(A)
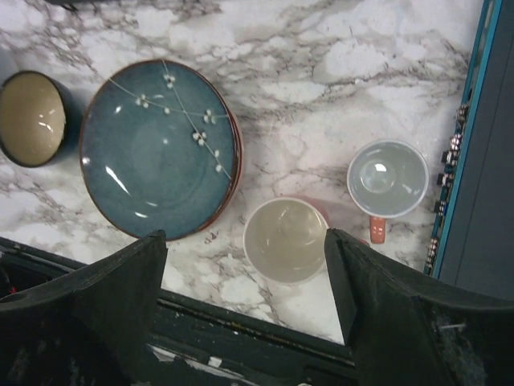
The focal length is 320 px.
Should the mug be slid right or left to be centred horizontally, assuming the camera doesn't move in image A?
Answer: left
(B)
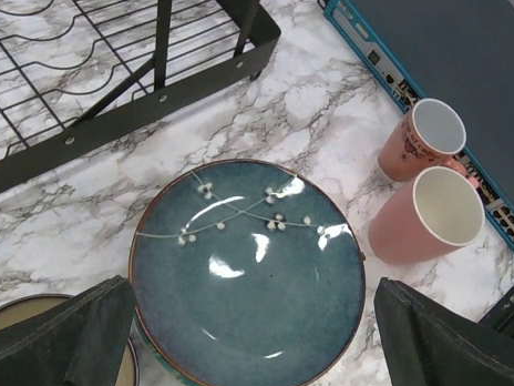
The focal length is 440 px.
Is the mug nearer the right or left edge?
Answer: right
